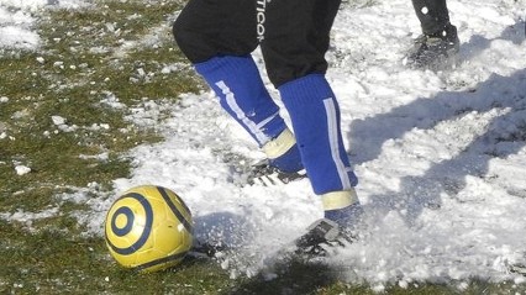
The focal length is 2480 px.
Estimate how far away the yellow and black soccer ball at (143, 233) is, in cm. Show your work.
Edges: (104, 228), (193, 228)
Physical span ≈ 30.1 cm
Span in pixels = 193 - 104 = 89 px
Distance from the camera = focal length × physical span / span in pixels = 2480 × 30.1 / 89 = 838.7 cm
